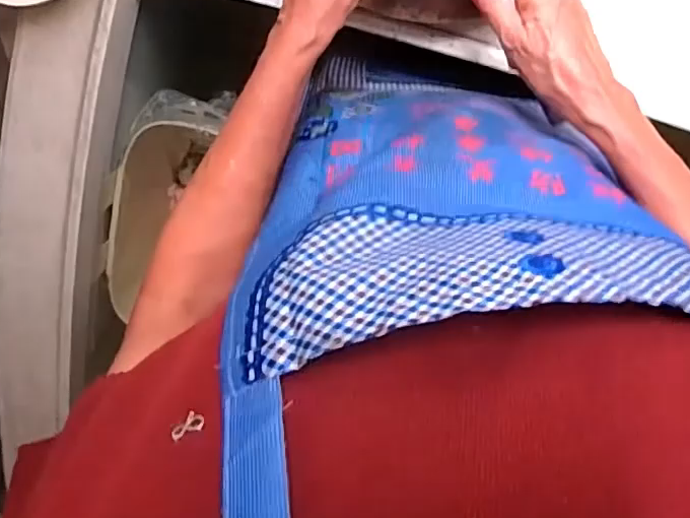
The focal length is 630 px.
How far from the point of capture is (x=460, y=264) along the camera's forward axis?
0.234m

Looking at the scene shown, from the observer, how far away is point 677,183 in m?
0.346

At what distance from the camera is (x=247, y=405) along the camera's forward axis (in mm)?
211

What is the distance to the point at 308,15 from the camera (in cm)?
37.0

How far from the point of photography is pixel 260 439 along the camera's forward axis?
0.655ft

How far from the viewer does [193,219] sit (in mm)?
373

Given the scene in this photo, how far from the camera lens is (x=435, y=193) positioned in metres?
0.290

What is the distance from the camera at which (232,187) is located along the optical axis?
1.236 feet

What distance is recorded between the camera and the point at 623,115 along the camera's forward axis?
1.157ft
